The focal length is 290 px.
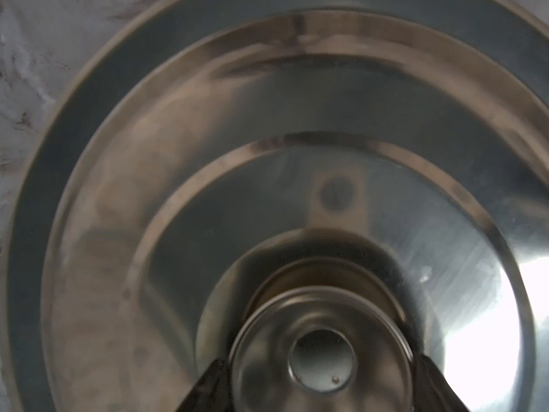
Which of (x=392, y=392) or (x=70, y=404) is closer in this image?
(x=392, y=392)

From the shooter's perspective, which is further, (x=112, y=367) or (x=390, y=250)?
(x=112, y=367)

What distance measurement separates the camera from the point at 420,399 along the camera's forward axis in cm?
7.4

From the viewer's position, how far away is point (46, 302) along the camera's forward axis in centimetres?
14.4

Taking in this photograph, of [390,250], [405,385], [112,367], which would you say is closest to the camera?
[405,385]

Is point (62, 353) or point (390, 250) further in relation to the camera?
point (62, 353)

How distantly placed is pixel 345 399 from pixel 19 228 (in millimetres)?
146

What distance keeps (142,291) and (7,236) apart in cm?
6.2

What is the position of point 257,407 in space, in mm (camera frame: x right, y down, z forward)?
(-4, 55, 88)

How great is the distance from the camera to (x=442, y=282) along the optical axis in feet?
0.326

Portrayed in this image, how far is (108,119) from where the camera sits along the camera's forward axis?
0.418 feet

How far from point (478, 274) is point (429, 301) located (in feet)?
0.067

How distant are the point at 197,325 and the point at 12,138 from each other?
339 millimetres

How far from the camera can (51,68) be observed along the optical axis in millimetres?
331

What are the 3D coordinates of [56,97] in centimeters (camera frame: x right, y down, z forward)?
(-21.0, -10.1, 33.2)

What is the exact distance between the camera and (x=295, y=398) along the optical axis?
87 mm

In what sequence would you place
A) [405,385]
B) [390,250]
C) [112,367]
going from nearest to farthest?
[405,385] → [390,250] → [112,367]

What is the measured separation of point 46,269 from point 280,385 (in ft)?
0.375

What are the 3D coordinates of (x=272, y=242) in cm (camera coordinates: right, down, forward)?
(0.0, 1.3, 11.3)

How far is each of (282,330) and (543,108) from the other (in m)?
0.114

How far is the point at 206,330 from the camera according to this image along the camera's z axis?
0.118m

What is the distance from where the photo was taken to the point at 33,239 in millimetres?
142

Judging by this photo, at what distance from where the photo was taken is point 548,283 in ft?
0.305
